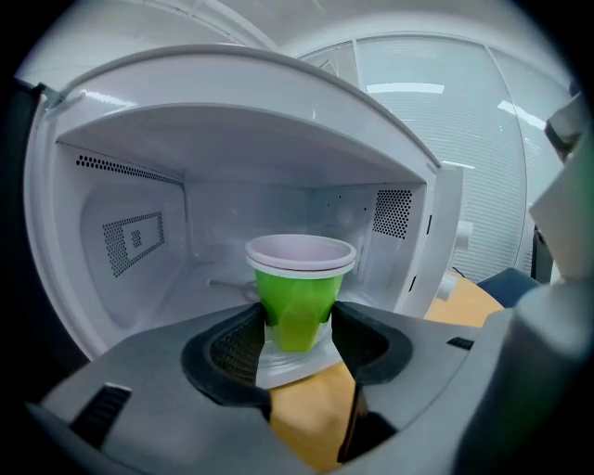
The spot at pixel (365, 205) vs the spot at pixel (325, 302): is the first one nearer the camera? (Y/N) N
How far back from the lens is the spot at pixel (218, 295), in m? 0.19
Give the depth of the spot at pixel (357, 244) relative to the camera. (Unit: m) 0.21
Give me the direct distance from the green cup @ (300, 288) to the spot at pixel (357, 244). (Unit: m) 0.17
